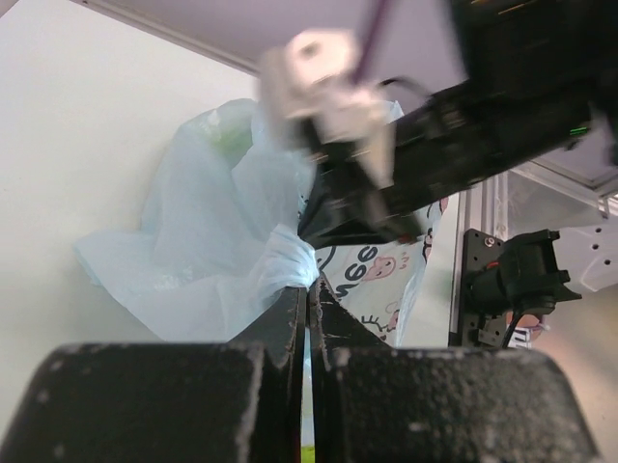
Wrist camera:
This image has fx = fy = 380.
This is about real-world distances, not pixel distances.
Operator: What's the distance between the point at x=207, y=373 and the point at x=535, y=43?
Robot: 178 millimetres
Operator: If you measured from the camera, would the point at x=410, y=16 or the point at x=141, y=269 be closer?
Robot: the point at x=141, y=269
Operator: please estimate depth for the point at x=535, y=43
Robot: 151 millimetres
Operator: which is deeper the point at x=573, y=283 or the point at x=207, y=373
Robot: the point at x=573, y=283
